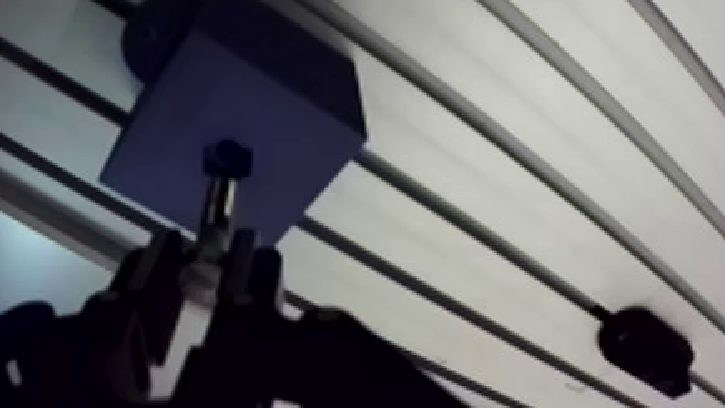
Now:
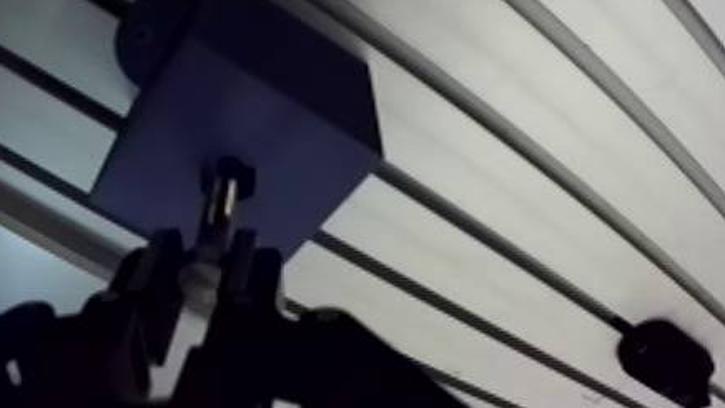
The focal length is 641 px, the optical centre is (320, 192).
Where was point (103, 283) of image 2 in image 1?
[106, 278]
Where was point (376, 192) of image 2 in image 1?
[363, 182]
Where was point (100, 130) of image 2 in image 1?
[106, 125]
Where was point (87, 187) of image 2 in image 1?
[93, 178]
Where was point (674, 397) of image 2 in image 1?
[654, 383]
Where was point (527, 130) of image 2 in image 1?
[503, 123]
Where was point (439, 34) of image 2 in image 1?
[419, 33]
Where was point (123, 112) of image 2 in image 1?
[128, 108]
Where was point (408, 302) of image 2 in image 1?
[394, 289]
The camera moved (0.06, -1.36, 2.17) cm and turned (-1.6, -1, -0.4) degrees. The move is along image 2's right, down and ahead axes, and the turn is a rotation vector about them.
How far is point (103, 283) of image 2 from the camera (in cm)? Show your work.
Match in image 1: (106, 278)
Lens distortion: too large to triangulate
Depth ≈ 32.1 cm
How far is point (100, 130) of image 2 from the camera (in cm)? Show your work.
Match in image 1: (106, 125)
Lens distortion: too large to triangulate
Depth ≈ 28.1 cm
